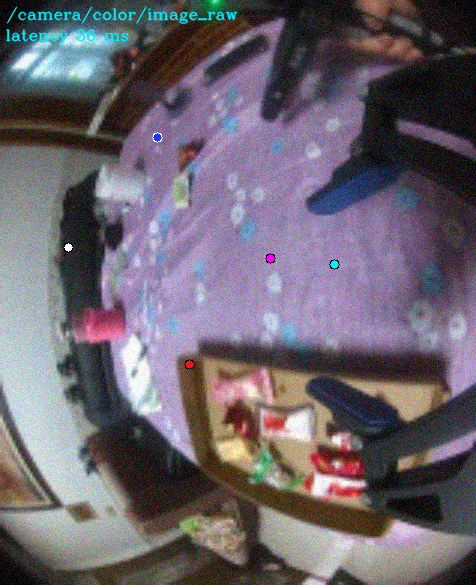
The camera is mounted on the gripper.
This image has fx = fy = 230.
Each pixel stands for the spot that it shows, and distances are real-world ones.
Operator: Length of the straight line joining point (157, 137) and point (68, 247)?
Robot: around 1213mm
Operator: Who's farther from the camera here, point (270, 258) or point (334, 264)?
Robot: point (270, 258)
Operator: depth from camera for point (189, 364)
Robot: around 295mm
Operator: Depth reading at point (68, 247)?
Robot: around 1128mm
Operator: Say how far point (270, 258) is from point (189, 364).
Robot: around 181mm
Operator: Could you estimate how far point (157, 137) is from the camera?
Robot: around 404mm
